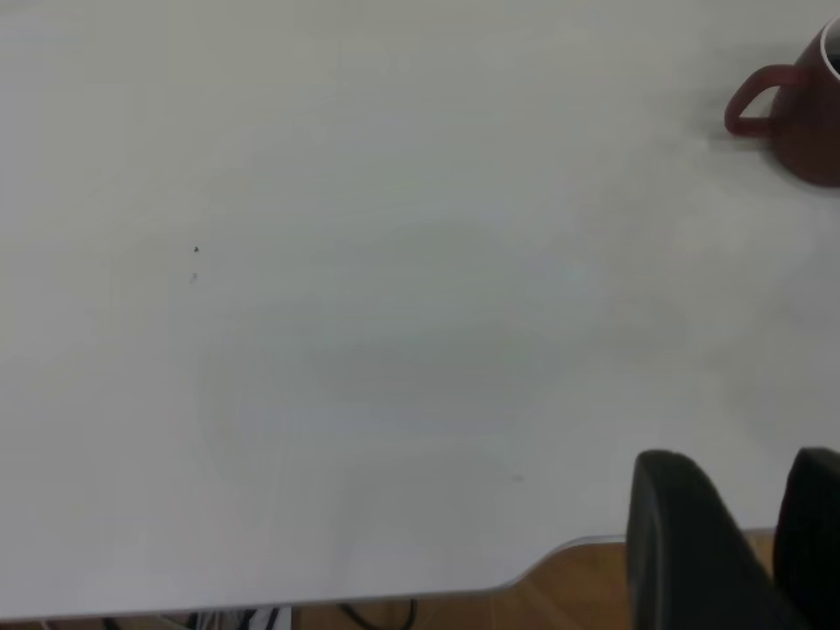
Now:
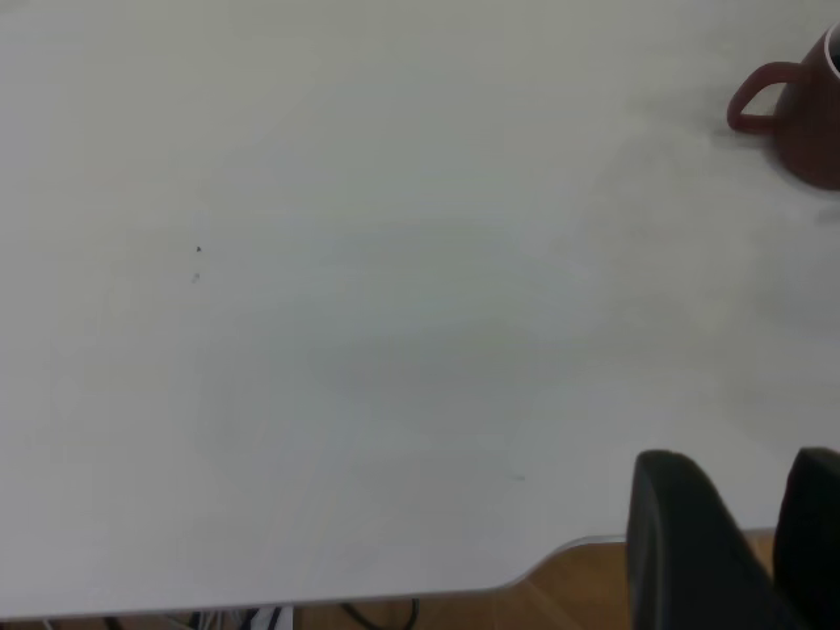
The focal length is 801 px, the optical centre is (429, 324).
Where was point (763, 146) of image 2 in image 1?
[761, 148]
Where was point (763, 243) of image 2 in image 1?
[760, 245]
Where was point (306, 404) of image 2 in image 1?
[304, 406]
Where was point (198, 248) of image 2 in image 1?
[195, 248]
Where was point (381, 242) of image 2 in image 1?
[379, 243]
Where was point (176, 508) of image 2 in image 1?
[174, 509]
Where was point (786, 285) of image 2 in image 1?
[784, 286]
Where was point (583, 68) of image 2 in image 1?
[581, 70]
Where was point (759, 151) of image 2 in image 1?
[757, 153]
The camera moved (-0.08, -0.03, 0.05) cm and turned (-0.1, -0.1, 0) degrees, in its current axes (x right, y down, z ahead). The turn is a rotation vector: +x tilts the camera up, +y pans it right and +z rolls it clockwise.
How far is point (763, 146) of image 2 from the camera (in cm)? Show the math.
Match in image 1: (761, 148)
Lens distortion: small
Corrected for the turn = (761, 148) rotated by (0.1, 0.1, 0) degrees = (763, 146)
Parallax in x = 763 − 763 = 0 px, too small to triangulate
Depth by eye ≈ 58.2 cm
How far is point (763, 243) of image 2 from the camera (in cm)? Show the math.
Match in image 1: (760, 245)
Lens distortion: small
Corrected for the turn = (760, 245) rotated by (0.1, 0.1, 0) degrees = (762, 244)
Parallax in x = 762 − 763 = -1 px, too small to triangulate
Depth by eye ≈ 54.6 cm
